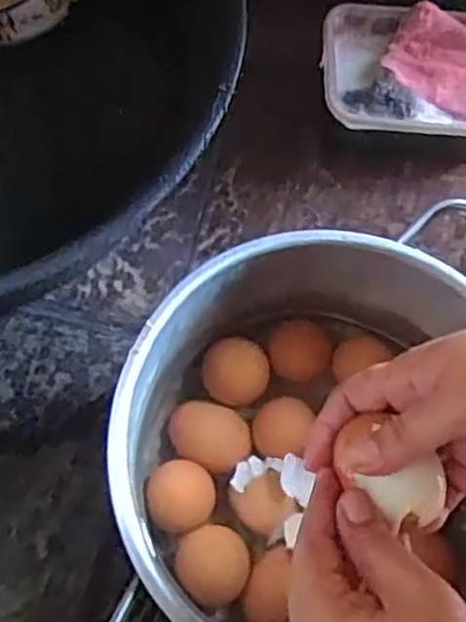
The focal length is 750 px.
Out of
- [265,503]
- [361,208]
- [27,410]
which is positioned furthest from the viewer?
[361,208]

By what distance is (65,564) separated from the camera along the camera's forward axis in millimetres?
489

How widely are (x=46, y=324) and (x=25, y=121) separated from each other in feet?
0.59

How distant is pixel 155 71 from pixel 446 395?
410 mm

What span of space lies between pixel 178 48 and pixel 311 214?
0.567 ft

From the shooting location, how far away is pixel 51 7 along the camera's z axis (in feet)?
1.81

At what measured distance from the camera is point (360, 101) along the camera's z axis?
0.59 meters

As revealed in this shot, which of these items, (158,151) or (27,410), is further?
(158,151)

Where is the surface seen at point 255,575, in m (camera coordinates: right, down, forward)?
(0.014, 0.155, 0.455)

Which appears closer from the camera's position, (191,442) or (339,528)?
(339,528)

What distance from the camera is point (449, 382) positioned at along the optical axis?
31.6cm

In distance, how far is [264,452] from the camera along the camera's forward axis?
0.48m

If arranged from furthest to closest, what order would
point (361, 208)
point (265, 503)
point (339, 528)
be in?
point (361, 208)
point (265, 503)
point (339, 528)

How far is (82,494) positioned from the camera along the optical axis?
50.6cm

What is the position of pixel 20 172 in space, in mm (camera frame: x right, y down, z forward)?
(-175, -115, 615)

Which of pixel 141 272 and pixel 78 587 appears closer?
pixel 78 587

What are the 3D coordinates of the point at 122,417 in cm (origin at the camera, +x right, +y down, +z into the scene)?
(-5.7, 5.4, 39.1)

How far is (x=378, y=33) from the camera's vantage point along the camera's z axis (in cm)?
61.7

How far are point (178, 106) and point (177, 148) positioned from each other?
0.119 ft

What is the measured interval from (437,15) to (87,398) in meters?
0.41

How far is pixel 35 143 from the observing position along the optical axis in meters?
0.62

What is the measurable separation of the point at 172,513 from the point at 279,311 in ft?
0.47

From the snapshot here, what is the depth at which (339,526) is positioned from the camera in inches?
12.83
